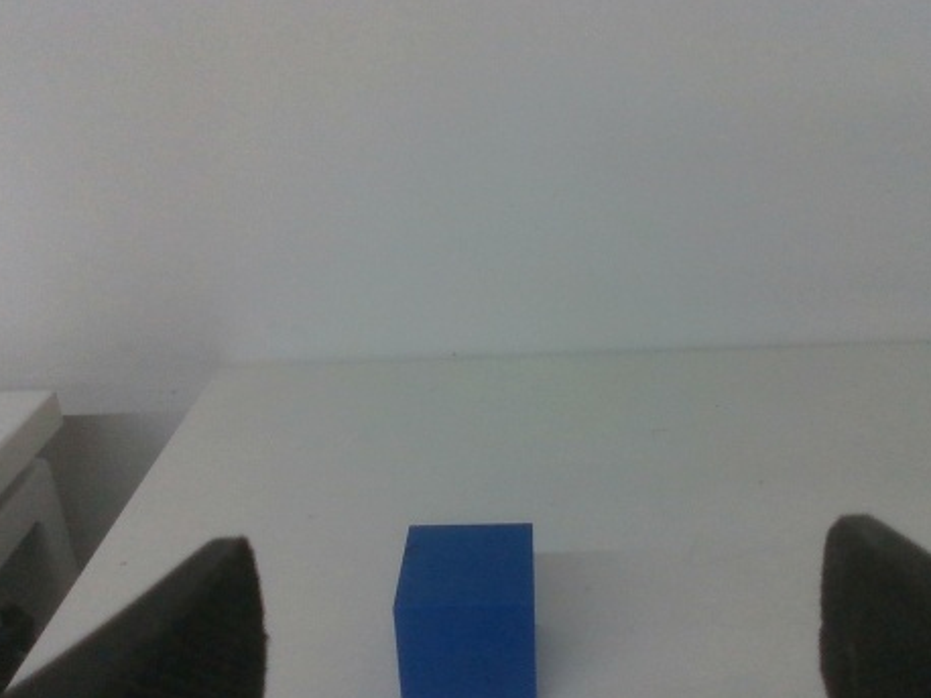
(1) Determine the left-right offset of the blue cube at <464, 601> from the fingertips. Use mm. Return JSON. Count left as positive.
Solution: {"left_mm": 23}
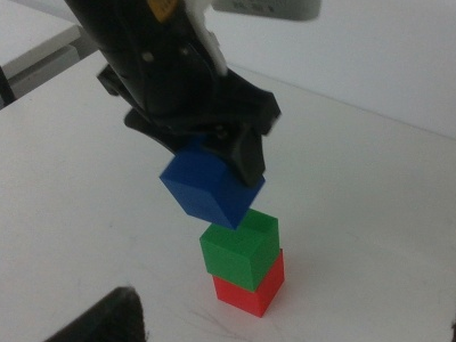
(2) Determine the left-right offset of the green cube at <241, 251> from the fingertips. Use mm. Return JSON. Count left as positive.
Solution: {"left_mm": 35}
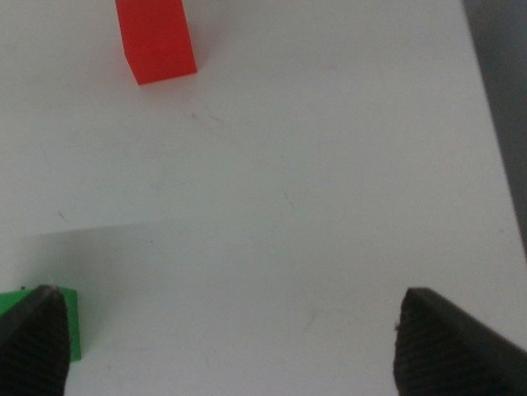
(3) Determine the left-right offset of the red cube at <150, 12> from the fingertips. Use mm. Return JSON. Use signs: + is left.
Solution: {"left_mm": 47}
